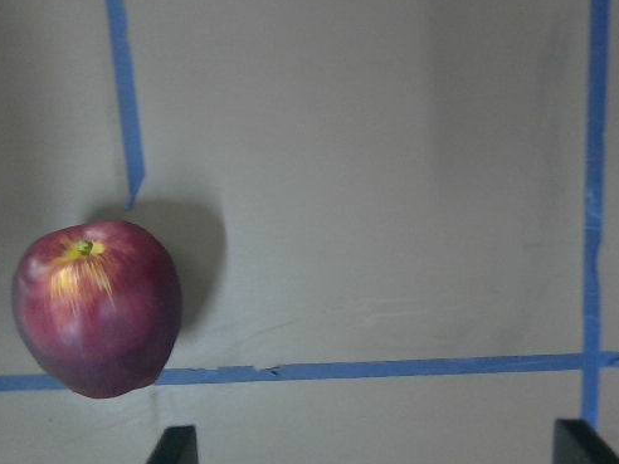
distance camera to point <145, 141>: 31.5 cm.
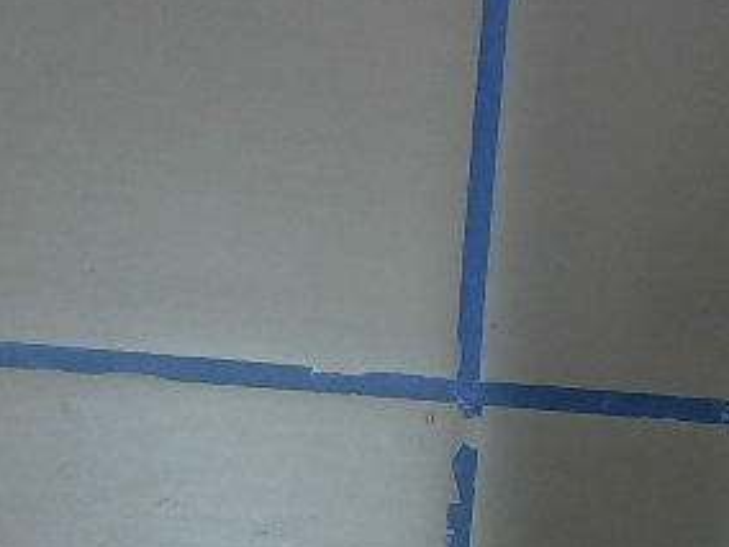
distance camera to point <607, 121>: 46.7 cm.
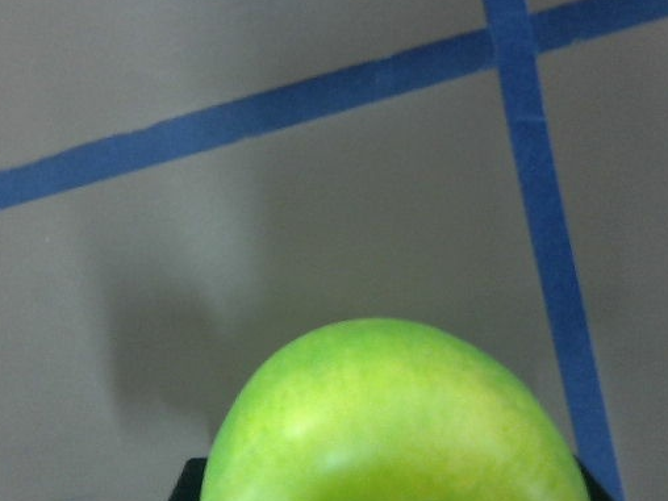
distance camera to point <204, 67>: 15.6 cm.
